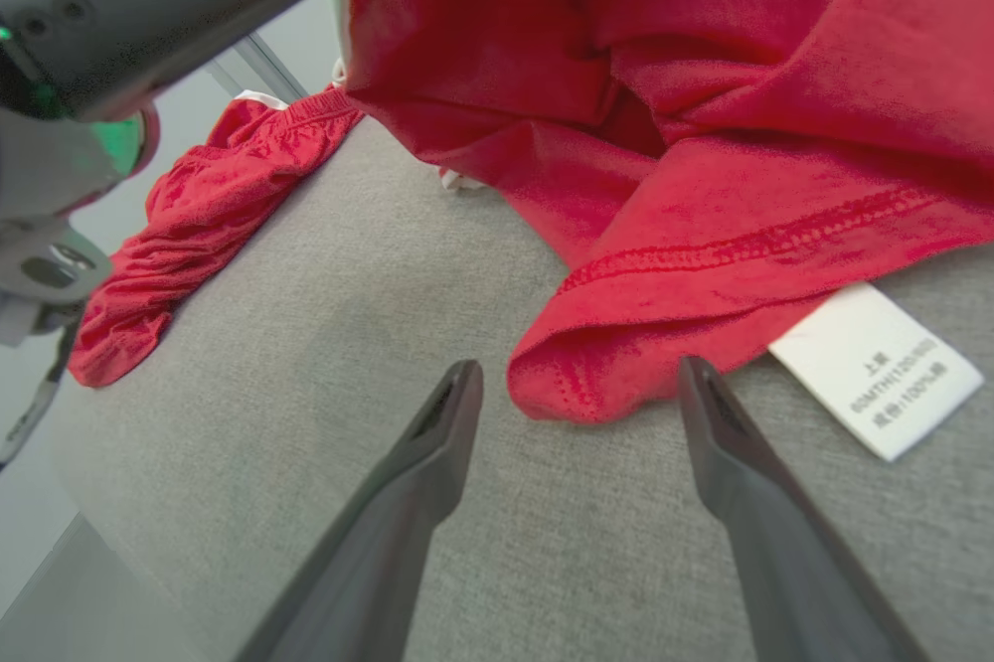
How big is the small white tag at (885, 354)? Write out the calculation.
Actual size: about 2.7 cm
Edges: (830, 410), (917, 323)
Apparent size = sqrt((917 - 830)^2 + (410 - 323)^2) = 123 px
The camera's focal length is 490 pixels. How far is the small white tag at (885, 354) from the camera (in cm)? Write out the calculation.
Depth = focal length * actual size / apparent size = 490 * 2.7 / 123 = 10.8 cm
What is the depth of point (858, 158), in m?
0.109
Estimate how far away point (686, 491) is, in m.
0.115
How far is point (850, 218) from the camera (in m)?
0.107
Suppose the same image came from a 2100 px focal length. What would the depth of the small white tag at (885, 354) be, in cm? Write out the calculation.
Depth = focal length * actual size / apparent size = 2100 * 2.7 / 123 = 46.1 cm
